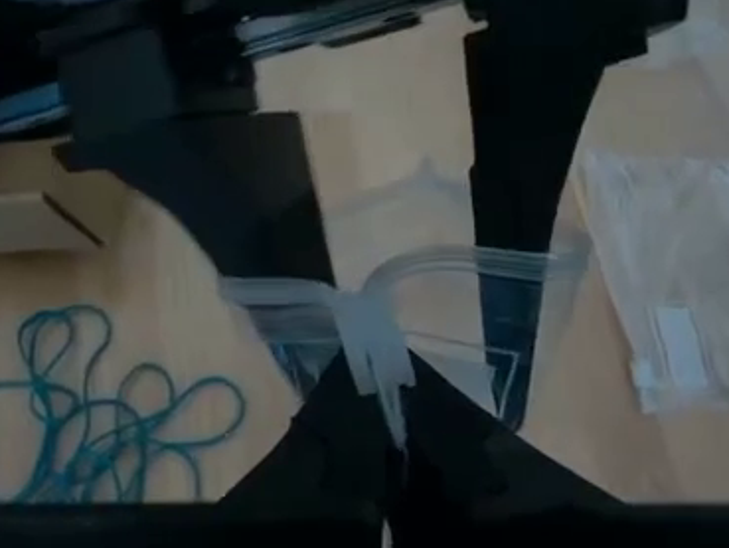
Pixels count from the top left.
**Report the depth value at point (722,151).**
0.429 m

**how far away is point (583,103) from the camera in this shot**
0.100 m

**Kindly provide the distance between point (722,151) and point (54,339).**
0.428 m

**Give me the depth of point (121,258).**
0.358 m

**Which one's nearer, point (137,167) or point (54,339)?**
point (137,167)

**Guess how far point (24,491) is from the lens.**
0.303 m

**What distance is point (360,80) from the camera at?**
0.428 m

